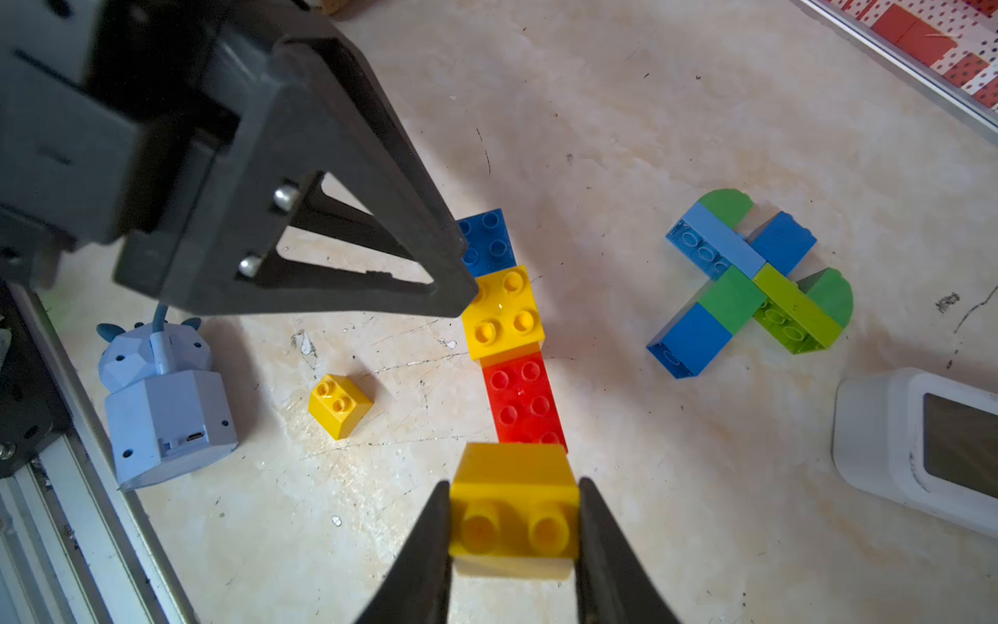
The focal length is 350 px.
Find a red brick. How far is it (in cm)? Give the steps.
Location: (524, 412)
Edges: (493, 416), (553, 400)
Size in pixels = sqrt((553 - 493)^2 + (416 - 400)^2) = 62 px
Actual size: about 3.0 cm
Depth = focal length * actual size / size in pixels = 350 * 3.0 / 62 = 16.9 cm
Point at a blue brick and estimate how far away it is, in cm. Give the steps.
Location: (781, 241)
Edges: (765, 260), (797, 223)
Size in pixels = sqrt((797 - 765)^2 + (260 - 223)^2) = 49 px
Actual size: about 3.8 cm
Depth = focal length * actual size / size in pixels = 350 * 3.8 / 49 = 27.1 cm
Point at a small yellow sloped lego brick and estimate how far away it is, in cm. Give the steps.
Location: (514, 488)
Edges: (451, 509), (578, 511)
Size in pixels = sqrt((578 - 451)^2 + (511 - 509)^2) = 127 px
Actual size: about 3.1 cm
Depth = focal length * actual size / size in pixels = 350 * 3.1 / 127 = 8.5 cm
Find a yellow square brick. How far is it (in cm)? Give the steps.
Location: (500, 319)
Edges: (487, 275), (509, 350)
Size in pixels = sqrt((509 - 487)^2 + (350 - 275)^2) = 78 px
Actual size: about 3.0 cm
Depth = focal length * actual size / size in pixels = 350 * 3.0 / 78 = 13.5 cm
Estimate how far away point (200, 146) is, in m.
0.071
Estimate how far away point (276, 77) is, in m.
0.067
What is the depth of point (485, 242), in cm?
18.9
